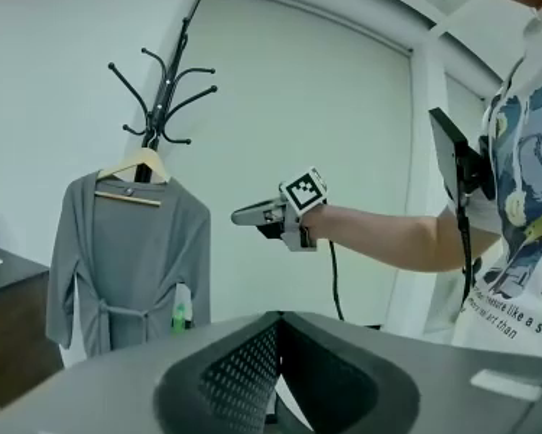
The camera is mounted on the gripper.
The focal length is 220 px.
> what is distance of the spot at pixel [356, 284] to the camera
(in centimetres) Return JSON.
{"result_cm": 115.9}
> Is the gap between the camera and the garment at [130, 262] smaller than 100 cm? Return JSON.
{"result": true}
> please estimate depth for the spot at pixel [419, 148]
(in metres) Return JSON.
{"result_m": 1.129}
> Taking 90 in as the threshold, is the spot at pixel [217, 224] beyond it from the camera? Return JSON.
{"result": false}
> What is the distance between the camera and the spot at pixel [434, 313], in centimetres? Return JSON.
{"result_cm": 137.1}
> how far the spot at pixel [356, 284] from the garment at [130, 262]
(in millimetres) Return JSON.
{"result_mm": 1092}
